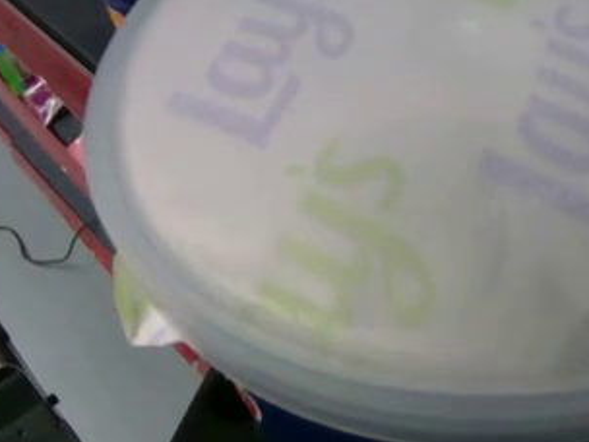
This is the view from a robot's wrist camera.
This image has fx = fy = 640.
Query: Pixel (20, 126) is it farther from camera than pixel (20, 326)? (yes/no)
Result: yes
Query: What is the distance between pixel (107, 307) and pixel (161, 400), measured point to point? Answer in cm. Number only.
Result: 27
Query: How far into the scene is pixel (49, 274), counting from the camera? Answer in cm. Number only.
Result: 155
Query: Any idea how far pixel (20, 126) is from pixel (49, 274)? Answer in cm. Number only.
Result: 41
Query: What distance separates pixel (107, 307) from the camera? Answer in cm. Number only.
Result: 147
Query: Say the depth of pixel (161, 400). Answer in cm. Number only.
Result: 132
